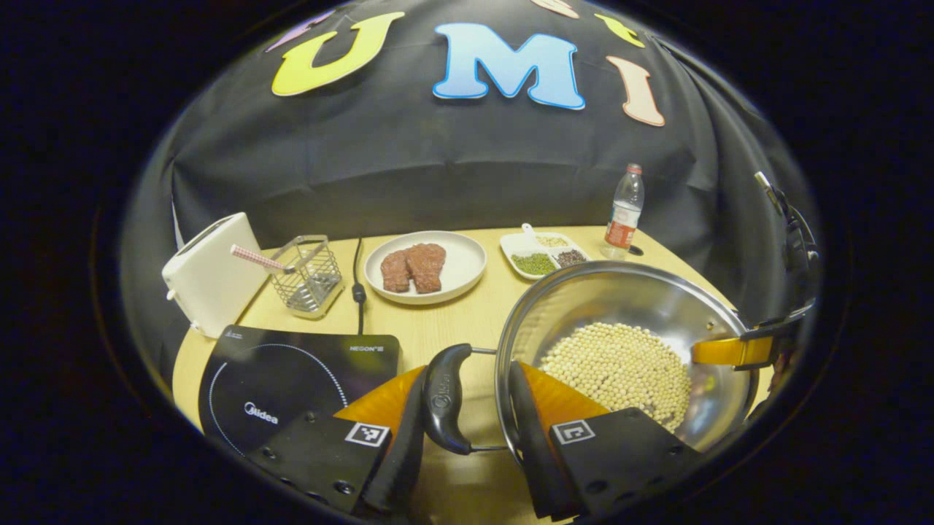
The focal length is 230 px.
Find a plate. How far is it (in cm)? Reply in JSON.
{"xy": [465, 261], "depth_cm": 44.1}
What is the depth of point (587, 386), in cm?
16.5
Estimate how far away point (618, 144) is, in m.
0.454
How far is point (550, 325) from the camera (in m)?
0.212
